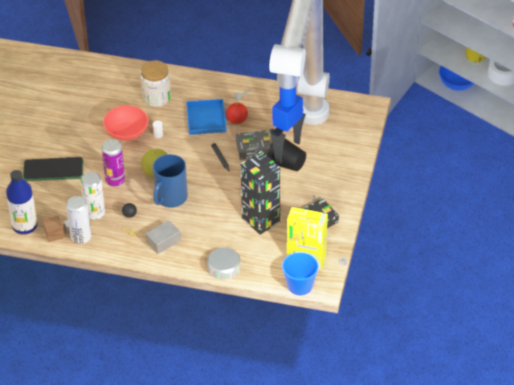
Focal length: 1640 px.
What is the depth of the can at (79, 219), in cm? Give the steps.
Real span ≈ 5.1 cm
Endpoints: (68, 221), (88, 218)
Apparent span = √((88 - 68)² + (221 - 218)²) = 20 px
Depth = focal length × real span / apparent span = 1640 × 5.1 / 20 = 418.2 cm
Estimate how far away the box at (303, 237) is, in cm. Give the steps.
Real span ≈ 9.7 cm
Endpoints: (288, 237), (325, 239)
Apparent span = √((325 - 288)² + (239 - 237)²) = 37 px
Depth = focal length × real span / apparent span = 1640 × 9.7 / 37 = 429.9 cm
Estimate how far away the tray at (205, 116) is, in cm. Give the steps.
Real span ≈ 10.0 cm
Endpoints: (188, 118), (224, 115)
Apparent span = √((224 - 188)² + (118 - 115)²) = 36 px
Depth = focal length × real span / apparent span = 1640 × 10.0 / 36 = 455.6 cm
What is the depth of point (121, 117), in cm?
454.7
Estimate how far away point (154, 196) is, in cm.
426.6
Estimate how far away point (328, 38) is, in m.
5.860
